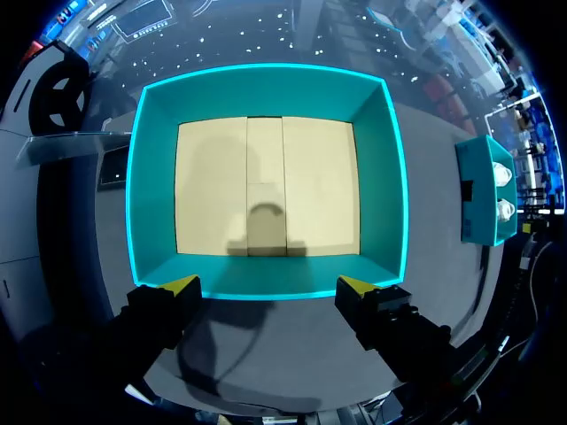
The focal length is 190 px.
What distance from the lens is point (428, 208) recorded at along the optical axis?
34.6 cm

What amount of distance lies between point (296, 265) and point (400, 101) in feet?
1.552

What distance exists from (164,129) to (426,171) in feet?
1.902

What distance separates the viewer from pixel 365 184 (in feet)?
1.018

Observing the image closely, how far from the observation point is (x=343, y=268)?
10.37 inches

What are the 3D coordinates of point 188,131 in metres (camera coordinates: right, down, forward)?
(-0.175, -0.160, 0.324)

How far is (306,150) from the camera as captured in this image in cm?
33.1

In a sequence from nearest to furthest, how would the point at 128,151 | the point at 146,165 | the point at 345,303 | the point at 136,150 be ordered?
1. the point at 345,303
2. the point at 136,150
3. the point at 146,165
4. the point at 128,151

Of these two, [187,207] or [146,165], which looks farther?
[187,207]

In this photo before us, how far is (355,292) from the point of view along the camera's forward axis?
8.6 centimetres

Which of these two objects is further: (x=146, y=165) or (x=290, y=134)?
(x=290, y=134)

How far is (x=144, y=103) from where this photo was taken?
0.646ft

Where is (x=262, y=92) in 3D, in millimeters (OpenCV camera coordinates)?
(-20, -187, 253)

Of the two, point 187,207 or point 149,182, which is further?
point 187,207

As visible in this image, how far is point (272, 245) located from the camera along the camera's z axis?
1.083 ft

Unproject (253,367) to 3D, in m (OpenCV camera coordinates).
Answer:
(-0.054, 0.387, 0.340)

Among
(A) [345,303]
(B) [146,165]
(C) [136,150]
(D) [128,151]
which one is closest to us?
(A) [345,303]

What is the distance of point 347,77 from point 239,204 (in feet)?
0.904

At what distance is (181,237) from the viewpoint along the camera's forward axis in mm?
327

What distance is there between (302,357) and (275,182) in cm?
40.3

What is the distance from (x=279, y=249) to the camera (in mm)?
331

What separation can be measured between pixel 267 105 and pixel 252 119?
0.156 feet

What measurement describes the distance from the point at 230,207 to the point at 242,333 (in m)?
0.270
